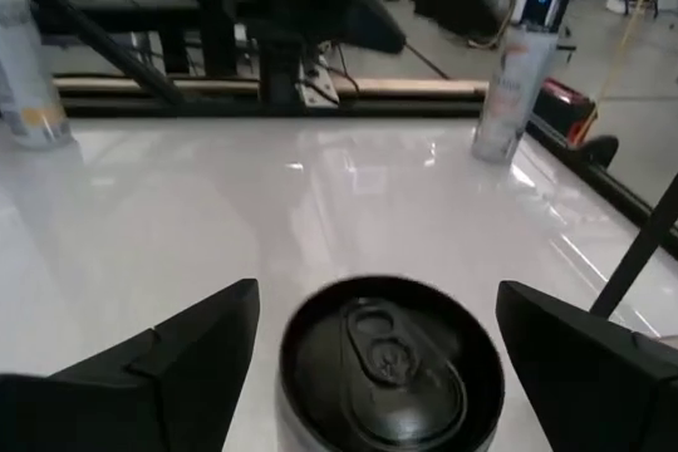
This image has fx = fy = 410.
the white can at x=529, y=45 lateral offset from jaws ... 19 cm to the right
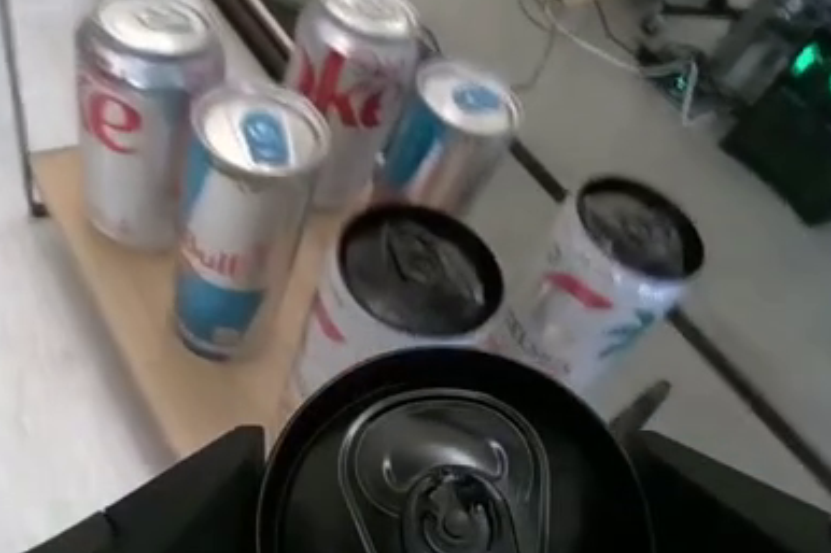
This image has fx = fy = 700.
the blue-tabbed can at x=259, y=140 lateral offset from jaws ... 6 cm to the left
